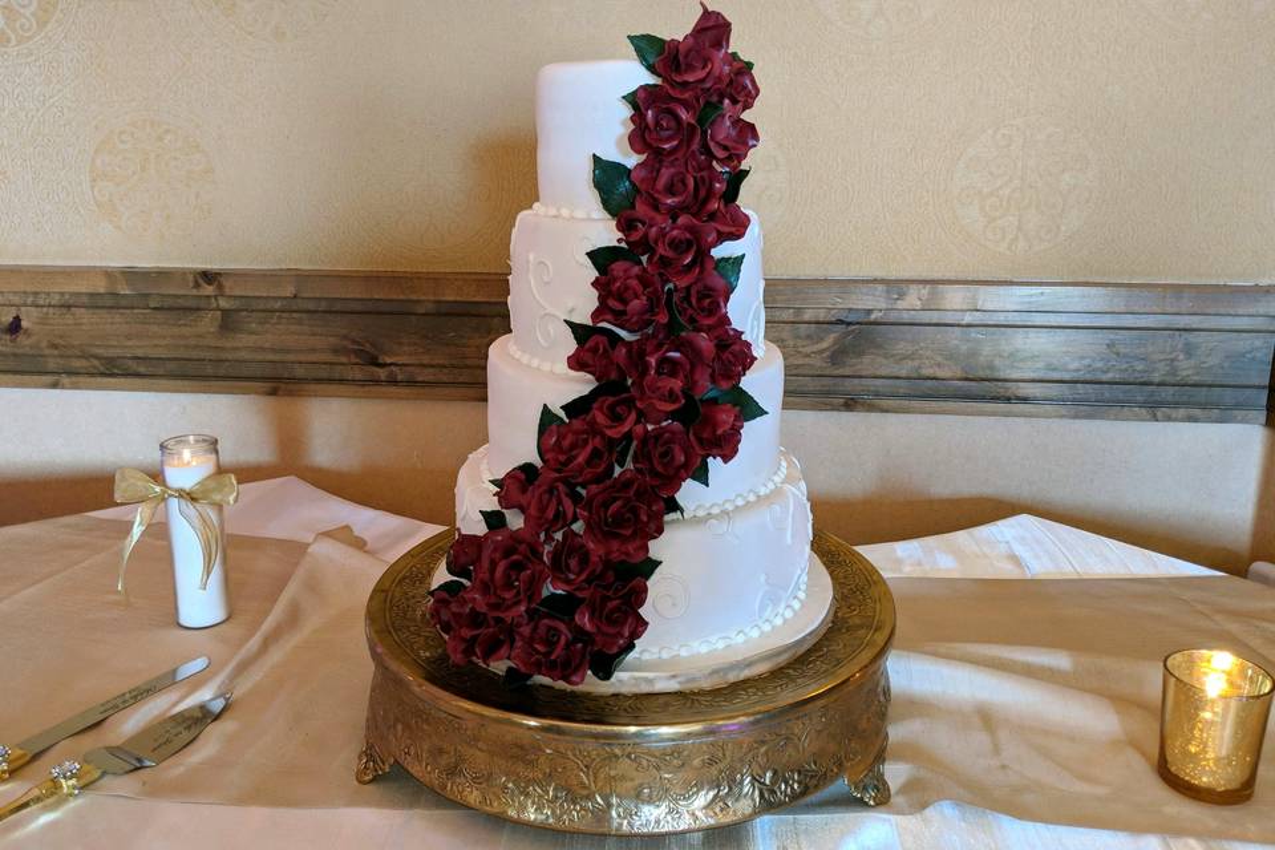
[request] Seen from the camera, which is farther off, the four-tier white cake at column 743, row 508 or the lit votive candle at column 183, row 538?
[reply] The farther one is the lit votive candle.
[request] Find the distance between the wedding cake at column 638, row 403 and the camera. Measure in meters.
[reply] The wedding cake at column 638, row 403 sits about 1.17 m away.
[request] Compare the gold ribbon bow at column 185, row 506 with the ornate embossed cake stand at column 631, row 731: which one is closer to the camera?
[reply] I'd say the ornate embossed cake stand.
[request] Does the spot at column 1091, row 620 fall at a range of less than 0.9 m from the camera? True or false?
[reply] false
